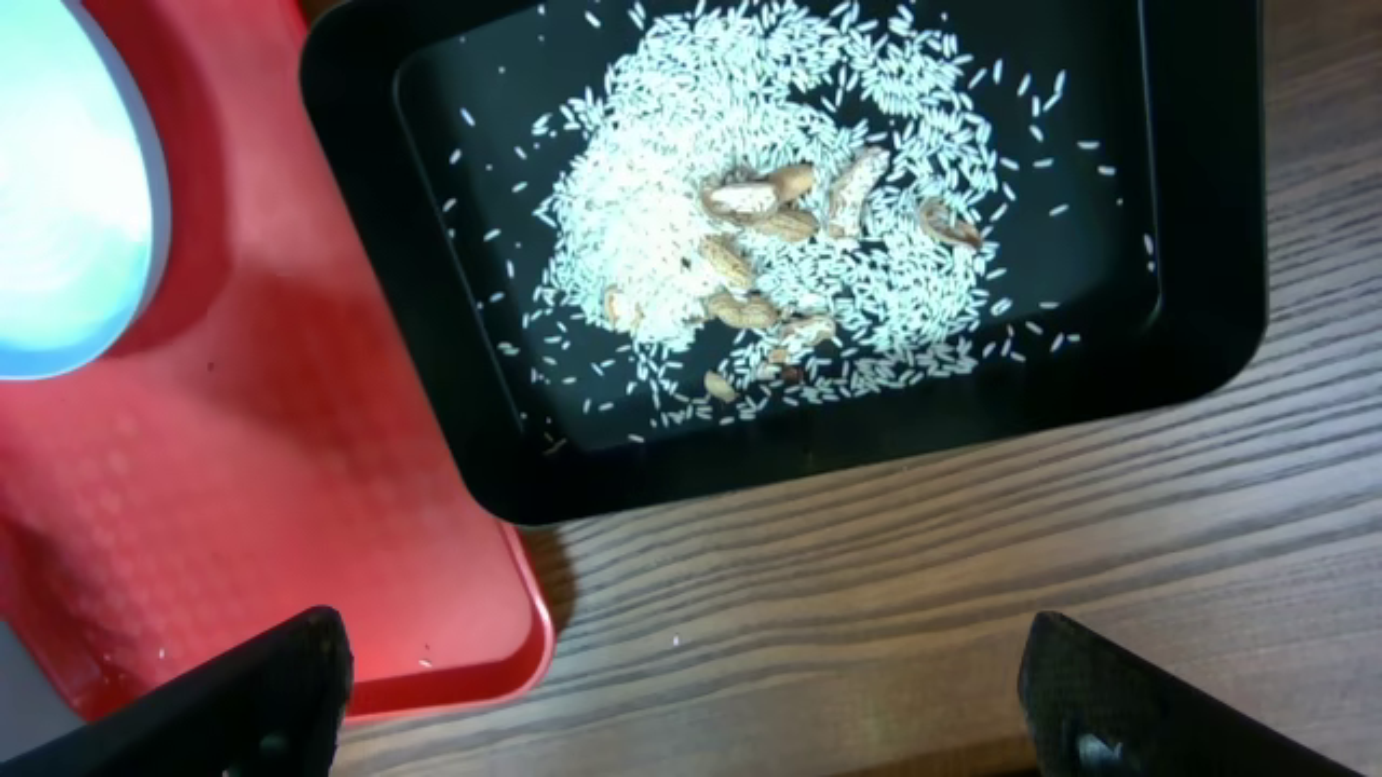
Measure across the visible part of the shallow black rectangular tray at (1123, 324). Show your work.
Actual size ≈ 27.9 cm
Edges: (372, 262), (1262, 262)
Size in the image = 1262 - 372 = 890 px
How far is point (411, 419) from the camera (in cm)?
30.2
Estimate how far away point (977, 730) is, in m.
0.319
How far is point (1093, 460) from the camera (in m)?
0.268
